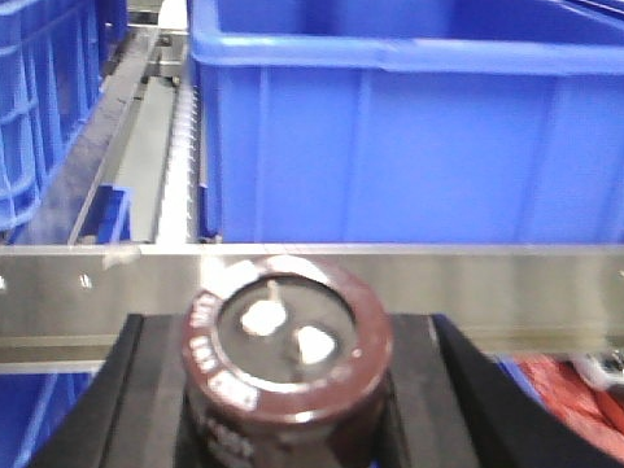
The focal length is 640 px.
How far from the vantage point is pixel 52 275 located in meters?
0.44

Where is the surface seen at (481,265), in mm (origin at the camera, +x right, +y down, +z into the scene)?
(125, 22, 487)

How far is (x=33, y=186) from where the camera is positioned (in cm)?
51.4

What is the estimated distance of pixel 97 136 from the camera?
65.5cm

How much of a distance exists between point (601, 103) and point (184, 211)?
332 millimetres

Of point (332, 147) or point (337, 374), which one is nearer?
point (337, 374)

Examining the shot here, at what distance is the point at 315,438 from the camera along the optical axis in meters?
0.09

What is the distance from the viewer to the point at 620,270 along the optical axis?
0.51 metres

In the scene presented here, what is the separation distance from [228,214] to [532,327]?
0.25 meters

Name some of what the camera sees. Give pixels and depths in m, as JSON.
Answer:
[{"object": "cylindrical capacitor", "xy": [286, 368], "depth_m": 0.088}, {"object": "blue bin", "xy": [430, 144], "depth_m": 0.458}]

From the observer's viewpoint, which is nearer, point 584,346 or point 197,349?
point 197,349

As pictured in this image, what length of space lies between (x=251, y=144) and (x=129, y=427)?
364 mm

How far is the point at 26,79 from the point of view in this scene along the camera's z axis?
490 millimetres

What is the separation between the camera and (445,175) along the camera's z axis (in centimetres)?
47.6

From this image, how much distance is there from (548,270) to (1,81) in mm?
422

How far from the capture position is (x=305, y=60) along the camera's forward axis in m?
0.40

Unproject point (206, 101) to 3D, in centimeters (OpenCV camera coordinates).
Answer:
(-7.3, -9.2, 44.1)

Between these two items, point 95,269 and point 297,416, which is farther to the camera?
point 95,269
